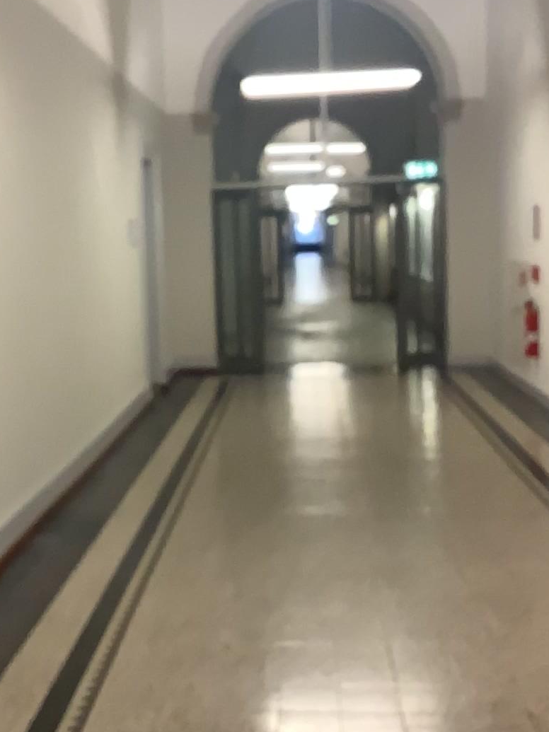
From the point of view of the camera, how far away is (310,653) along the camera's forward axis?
14.0 feet

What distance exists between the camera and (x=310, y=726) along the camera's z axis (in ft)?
11.9

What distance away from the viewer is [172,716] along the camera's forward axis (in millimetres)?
3717

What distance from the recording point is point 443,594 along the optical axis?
192 inches

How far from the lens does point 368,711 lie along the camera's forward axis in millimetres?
3750
